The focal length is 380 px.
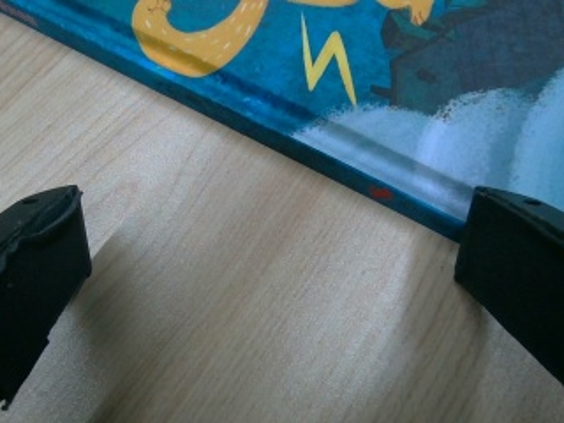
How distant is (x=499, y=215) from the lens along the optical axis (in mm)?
79

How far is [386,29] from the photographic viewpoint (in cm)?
11.1

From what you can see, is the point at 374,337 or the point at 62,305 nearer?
the point at 62,305

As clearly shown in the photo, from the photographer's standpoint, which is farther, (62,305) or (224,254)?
(224,254)

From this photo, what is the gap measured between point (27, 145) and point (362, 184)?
0.314 ft

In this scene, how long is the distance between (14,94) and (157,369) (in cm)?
9.3

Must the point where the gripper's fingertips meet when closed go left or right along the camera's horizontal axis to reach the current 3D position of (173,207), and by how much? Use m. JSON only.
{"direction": "left", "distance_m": 0.028}

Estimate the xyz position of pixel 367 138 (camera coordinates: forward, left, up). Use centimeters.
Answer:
(9.9, -2.1, 1.9)

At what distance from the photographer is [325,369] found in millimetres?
90

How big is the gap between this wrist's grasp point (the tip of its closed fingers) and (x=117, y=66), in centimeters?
7.3

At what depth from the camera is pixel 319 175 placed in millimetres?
109

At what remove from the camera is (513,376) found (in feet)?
0.31

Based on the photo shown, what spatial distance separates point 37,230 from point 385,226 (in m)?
0.08

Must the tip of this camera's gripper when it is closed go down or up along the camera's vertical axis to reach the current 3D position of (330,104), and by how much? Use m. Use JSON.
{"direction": "up", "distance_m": 0.034}

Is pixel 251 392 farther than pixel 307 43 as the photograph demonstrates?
No

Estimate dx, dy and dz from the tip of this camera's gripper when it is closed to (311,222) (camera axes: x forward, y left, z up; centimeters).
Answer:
(-0.9, -0.8, 0.3)

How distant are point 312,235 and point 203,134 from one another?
0.142 ft

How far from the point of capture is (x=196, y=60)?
114 mm

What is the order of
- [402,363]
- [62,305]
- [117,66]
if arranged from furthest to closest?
[117,66]
[402,363]
[62,305]

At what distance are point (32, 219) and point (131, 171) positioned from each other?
4.1 centimetres

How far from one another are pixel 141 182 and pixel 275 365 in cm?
5.9

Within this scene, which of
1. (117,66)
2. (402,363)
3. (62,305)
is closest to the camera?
(62,305)

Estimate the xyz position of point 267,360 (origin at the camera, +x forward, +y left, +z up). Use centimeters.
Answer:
(8.9, 0.4, -3.5)

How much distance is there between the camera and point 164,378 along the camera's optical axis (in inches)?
3.33

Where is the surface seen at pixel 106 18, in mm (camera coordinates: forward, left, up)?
(116, 56, 62)

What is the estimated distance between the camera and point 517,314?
0.08 metres

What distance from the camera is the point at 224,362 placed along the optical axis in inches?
3.45
